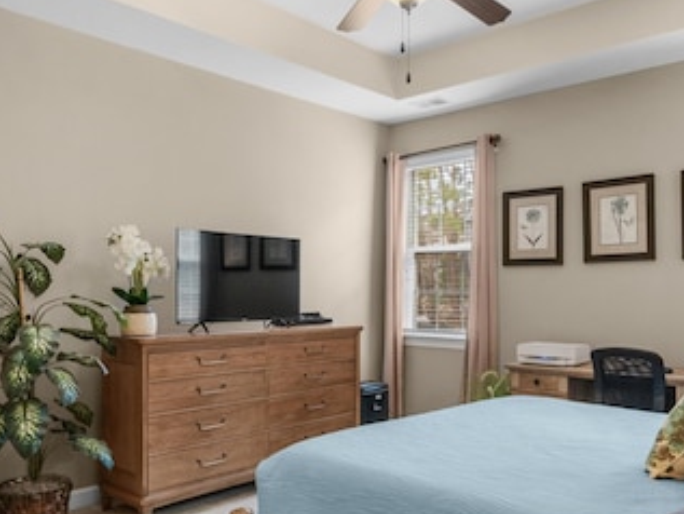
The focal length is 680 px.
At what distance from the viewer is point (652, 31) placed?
3.87 m

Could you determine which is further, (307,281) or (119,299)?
(307,281)

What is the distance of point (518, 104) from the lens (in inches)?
201

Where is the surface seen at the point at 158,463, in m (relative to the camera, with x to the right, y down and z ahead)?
(-0.98, 1.11, 3.70)

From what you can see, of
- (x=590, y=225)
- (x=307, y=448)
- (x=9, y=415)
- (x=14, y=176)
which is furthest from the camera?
(x=590, y=225)

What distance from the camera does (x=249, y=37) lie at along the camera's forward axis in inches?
167

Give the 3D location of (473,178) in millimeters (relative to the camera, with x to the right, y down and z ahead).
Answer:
(1058, -622, 5366)

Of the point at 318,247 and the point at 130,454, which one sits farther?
the point at 318,247

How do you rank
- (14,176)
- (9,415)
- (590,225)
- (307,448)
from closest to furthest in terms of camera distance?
(307,448) < (9,415) < (14,176) < (590,225)

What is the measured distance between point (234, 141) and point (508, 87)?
199cm

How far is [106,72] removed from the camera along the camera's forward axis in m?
4.21

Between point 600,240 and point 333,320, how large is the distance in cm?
217

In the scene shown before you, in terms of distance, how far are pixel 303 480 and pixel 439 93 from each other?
3.64m

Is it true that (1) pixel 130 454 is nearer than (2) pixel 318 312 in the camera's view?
Yes

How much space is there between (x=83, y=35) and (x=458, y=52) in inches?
96.6

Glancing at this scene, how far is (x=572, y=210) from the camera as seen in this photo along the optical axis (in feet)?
15.6

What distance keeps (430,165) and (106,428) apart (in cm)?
324

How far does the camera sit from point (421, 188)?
5806 mm

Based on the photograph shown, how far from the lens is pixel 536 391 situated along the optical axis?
4405 millimetres

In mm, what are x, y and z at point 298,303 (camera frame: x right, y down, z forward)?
(-296, 337, 4885)

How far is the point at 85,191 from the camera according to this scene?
161 inches

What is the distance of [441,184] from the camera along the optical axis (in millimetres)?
5675

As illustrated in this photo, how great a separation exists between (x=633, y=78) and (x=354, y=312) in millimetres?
2755
